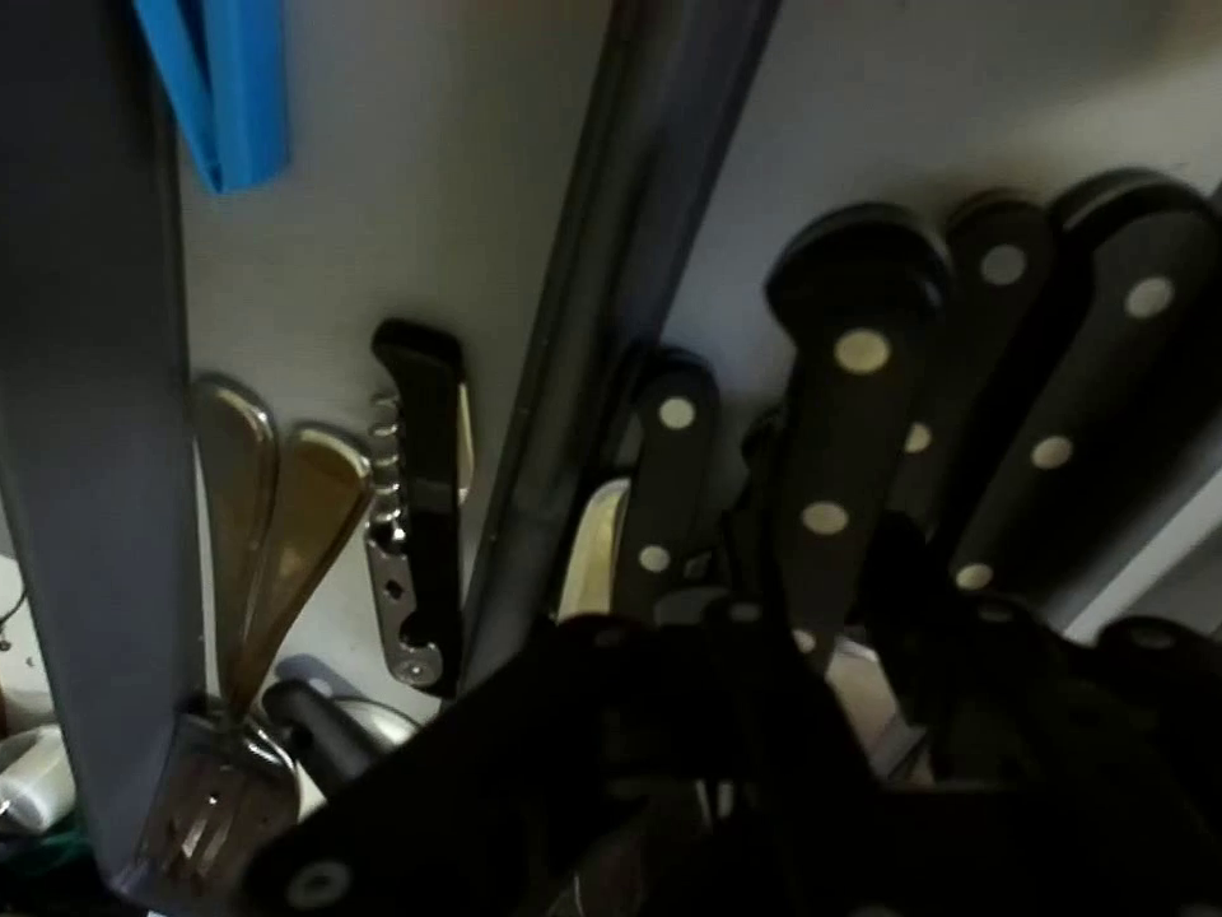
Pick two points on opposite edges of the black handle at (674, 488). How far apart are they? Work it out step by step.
Real size ~ 1.5 cm
Endpoints: (632, 483), (699, 492)
Size in pixels = sqrt((699 - 632)**2 + (492 - 483)**2) = 68 px
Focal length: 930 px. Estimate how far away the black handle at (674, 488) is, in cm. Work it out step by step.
Depth = focal length * real size / size in pixels = 930 * 1.5 / 68 = 20.5 cm
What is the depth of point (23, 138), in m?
0.17
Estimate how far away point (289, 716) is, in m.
0.29
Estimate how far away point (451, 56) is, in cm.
17.4
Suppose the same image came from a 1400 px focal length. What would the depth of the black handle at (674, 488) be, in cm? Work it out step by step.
Depth = focal length * real size / size in pixels = 1400 * 1.5 / 68 = 30.9 cm
